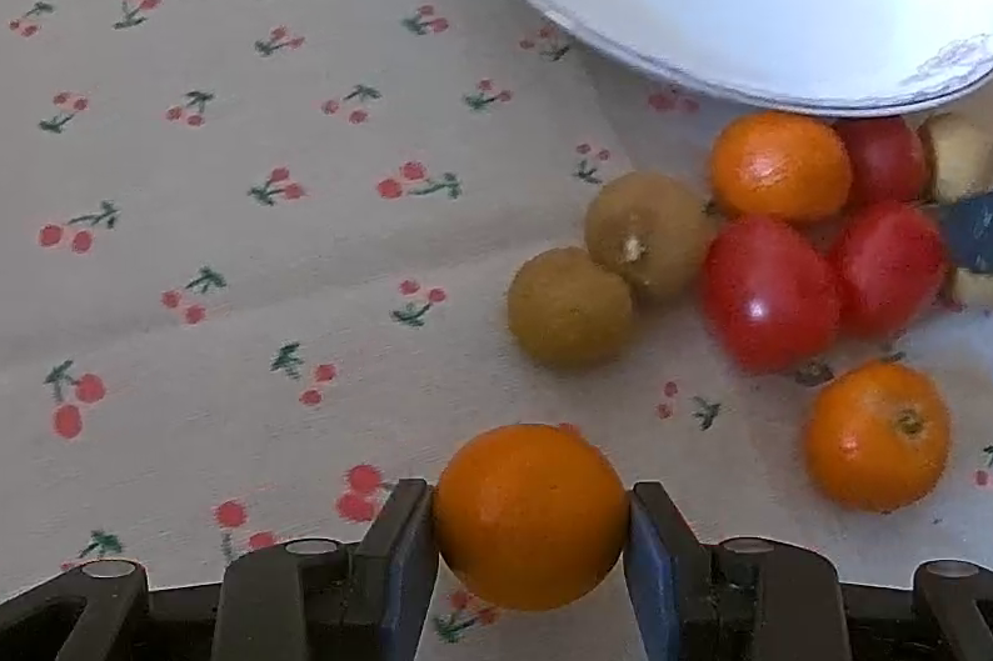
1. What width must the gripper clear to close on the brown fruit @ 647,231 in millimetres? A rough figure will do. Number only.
28
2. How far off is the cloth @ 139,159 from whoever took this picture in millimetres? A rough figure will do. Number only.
209
